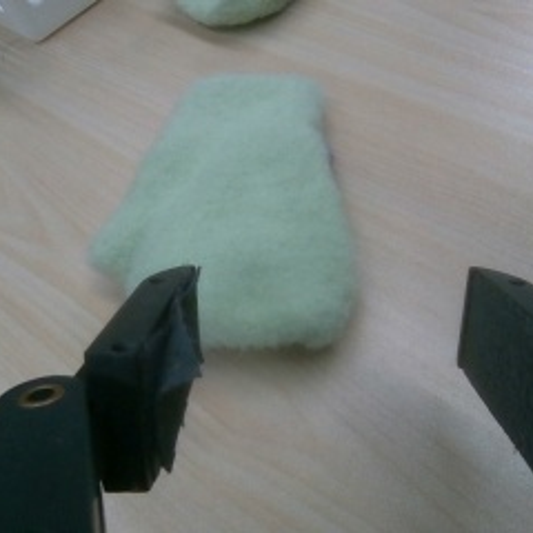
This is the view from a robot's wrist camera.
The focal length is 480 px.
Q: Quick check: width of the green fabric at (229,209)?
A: 8.0 centimeters
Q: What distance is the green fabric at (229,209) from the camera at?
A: 16.0 centimeters
